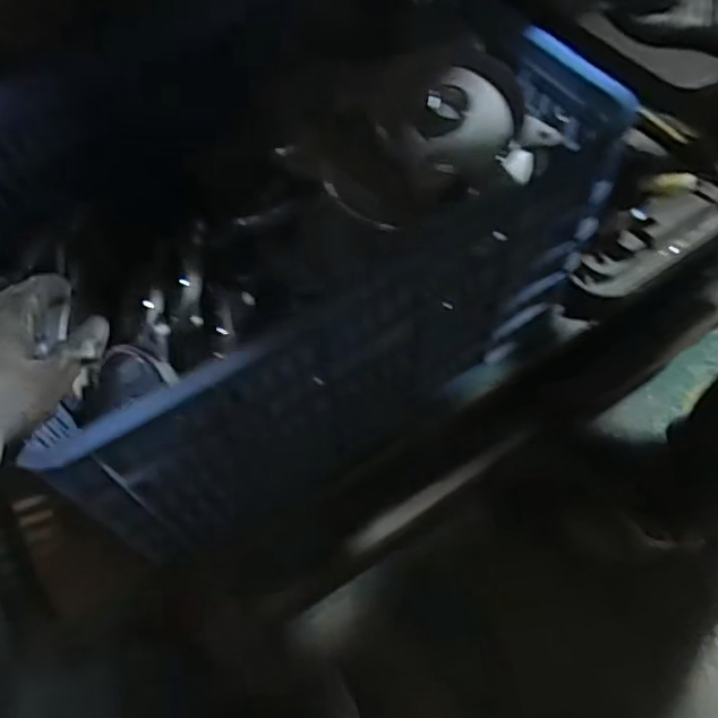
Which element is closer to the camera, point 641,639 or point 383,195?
point 383,195

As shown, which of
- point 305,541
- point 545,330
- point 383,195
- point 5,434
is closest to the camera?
point 5,434

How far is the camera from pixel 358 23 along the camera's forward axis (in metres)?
0.889

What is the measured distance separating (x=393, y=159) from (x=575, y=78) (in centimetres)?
20.6

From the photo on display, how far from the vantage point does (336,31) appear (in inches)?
35.17

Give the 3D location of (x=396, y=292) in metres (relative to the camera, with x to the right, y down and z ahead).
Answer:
(0.033, -0.058, 0.585)

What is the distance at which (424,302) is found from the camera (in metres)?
0.605

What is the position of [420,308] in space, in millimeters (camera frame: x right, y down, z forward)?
(56, -46, 608)

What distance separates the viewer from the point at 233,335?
62.6 centimetres

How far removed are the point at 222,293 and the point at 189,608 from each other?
30.30 inches

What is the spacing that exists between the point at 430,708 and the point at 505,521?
40.4 cm

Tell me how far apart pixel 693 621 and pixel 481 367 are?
921 millimetres

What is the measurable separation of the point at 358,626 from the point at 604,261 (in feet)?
3.035

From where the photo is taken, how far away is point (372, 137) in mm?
608

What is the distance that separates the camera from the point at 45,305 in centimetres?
43.2

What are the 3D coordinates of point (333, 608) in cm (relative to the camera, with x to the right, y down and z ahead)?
(-5.3, 52.3, 139.0)

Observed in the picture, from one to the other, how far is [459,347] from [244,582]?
0.710 meters

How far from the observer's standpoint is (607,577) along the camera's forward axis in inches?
53.87

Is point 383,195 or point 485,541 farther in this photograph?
point 485,541

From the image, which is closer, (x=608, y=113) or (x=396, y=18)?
(x=608, y=113)

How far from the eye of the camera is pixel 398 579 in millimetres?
1415

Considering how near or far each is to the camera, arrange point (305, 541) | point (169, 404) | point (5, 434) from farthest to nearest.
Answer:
point (305, 541), point (169, 404), point (5, 434)

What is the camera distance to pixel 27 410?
0.383 m
